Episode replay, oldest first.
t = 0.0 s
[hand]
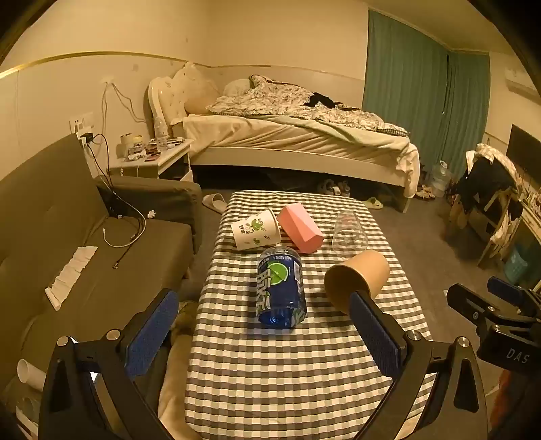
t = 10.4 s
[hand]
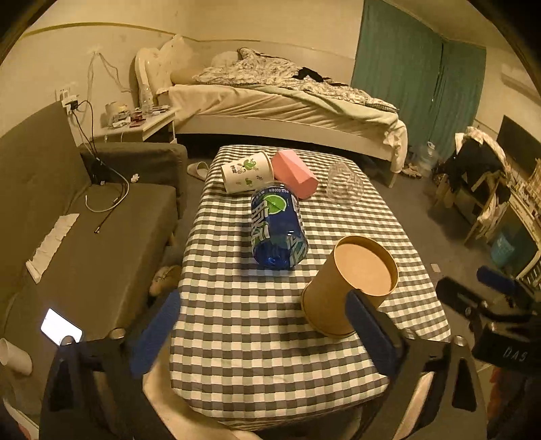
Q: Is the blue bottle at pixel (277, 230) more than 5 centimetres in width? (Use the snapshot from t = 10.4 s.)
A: Yes
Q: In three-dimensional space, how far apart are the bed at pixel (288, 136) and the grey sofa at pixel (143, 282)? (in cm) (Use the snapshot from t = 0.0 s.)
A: 123.9 centimetres
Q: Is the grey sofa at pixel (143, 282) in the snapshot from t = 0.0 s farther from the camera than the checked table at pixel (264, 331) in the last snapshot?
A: Yes
